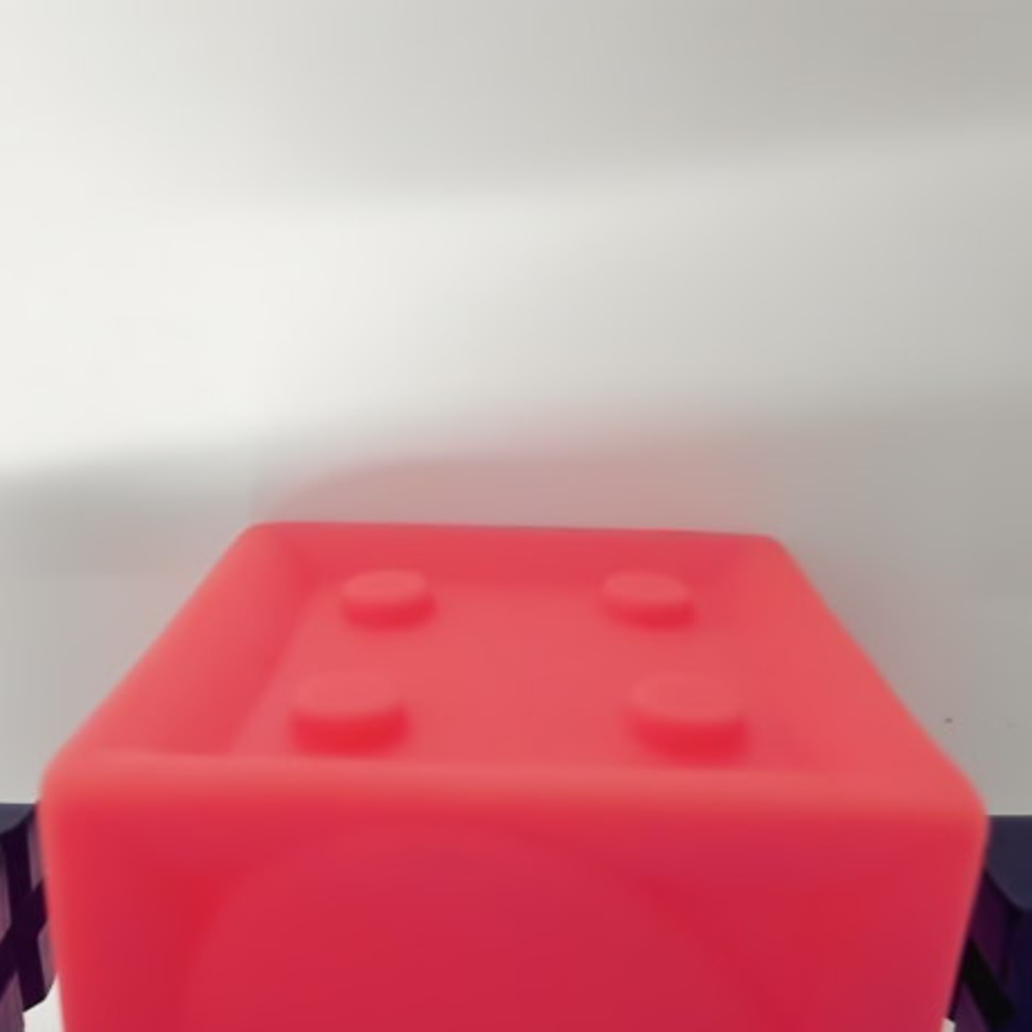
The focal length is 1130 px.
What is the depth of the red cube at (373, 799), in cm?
6.7
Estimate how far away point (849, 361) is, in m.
0.109
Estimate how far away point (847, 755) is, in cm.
7.2
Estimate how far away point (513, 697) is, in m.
0.079
